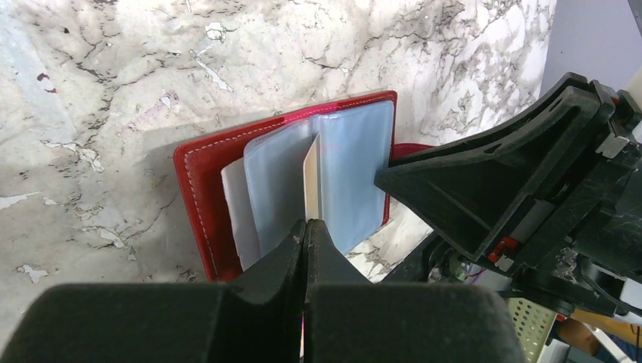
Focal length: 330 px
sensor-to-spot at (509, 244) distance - 7 inches
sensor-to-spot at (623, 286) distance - 11 inches
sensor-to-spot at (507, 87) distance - 16 inches
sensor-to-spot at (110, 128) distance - 5 inches
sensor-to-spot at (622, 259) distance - 6 inches
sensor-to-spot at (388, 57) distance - 9 inches
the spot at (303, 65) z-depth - 7 inches
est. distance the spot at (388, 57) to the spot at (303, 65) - 3 inches
